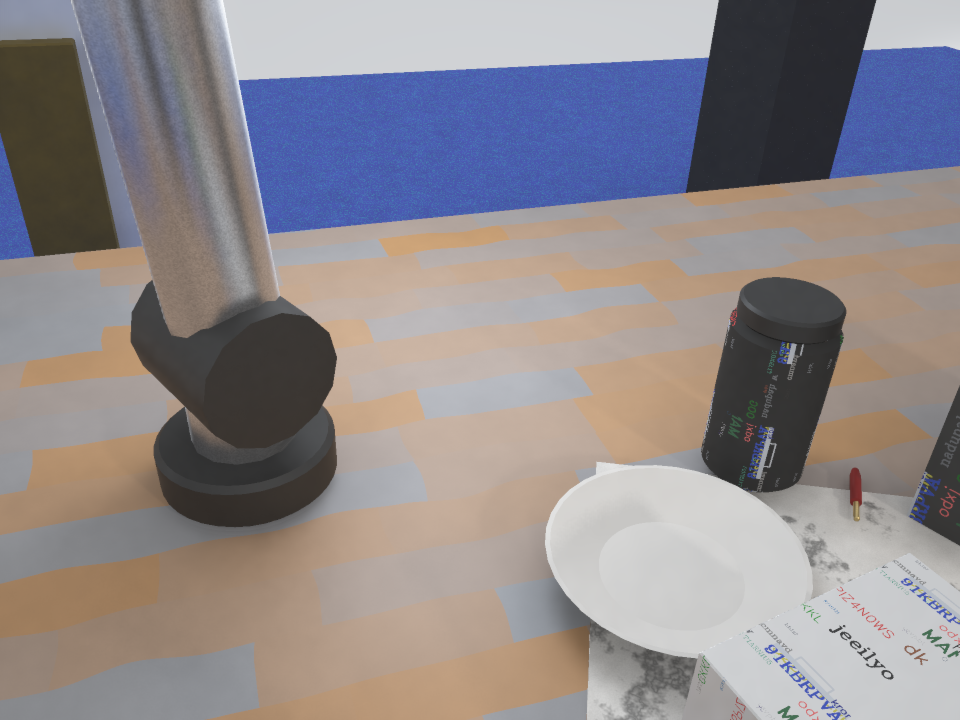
less depth (the plate @ (674, 557) vs point (301, 172))	The plate @ (674, 557).
depth of the plug @ (855, 492)	57.8 centimetres.
distance from camera to point (727, 567)	52.0 centimetres.
the plug @ (855, 492) → the jar @ (772, 382) length	11.5 centimetres.
further back: point (180, 17) or the jar @ (772, 382)	The jar @ (772, 382).
point (196, 170) z distance from camera	43.4 centimetres.
the plate @ (674, 557) to point (153, 355) dist	34.5 centimetres.
